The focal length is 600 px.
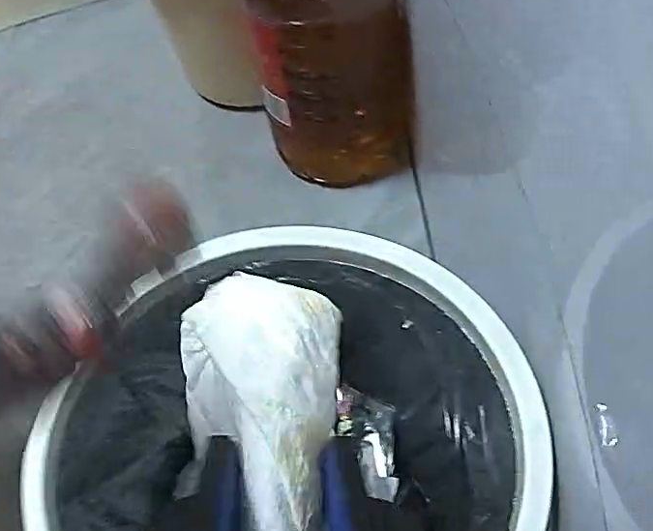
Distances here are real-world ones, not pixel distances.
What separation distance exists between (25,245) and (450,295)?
60.1 cm

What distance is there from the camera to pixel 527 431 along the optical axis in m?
0.244

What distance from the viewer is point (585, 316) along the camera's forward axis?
0.694ft

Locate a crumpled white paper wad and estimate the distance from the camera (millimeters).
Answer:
(266,387), 111 millimeters

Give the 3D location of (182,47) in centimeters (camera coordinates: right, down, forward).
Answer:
(-17.8, -27.9, 70.6)

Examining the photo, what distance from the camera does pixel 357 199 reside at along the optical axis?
2.209ft

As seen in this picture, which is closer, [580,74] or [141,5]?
[580,74]

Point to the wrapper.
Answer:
(97, 300)

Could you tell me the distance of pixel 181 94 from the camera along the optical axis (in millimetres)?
814

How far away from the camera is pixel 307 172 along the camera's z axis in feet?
2.235

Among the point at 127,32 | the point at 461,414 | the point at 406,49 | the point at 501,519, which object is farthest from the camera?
the point at 127,32

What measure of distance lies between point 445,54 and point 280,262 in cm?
20.4

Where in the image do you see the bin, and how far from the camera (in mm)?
[522,406], 251 mm

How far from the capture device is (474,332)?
0.917 feet

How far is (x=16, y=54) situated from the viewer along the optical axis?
0.956 metres

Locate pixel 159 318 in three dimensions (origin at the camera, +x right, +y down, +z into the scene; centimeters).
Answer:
(-9.2, 2.9, 31.9)

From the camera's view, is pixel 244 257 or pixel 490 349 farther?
pixel 244 257

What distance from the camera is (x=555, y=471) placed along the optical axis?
0.252 meters

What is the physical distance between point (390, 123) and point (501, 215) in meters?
0.331

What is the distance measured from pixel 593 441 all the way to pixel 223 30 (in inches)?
23.32
